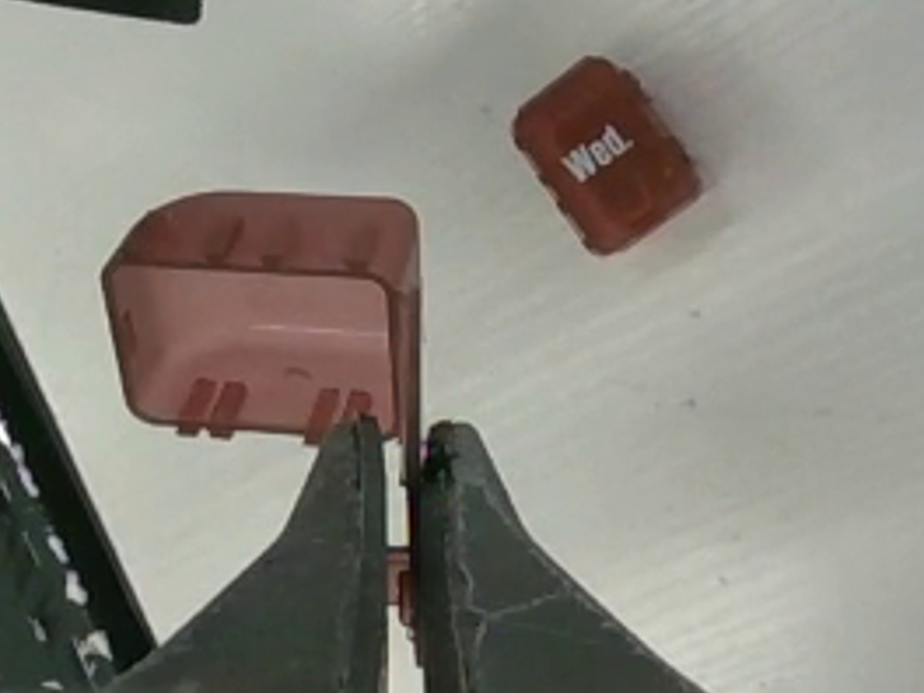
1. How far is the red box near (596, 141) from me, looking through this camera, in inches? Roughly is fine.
12 in.
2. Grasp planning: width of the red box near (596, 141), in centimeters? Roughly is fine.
3 cm.
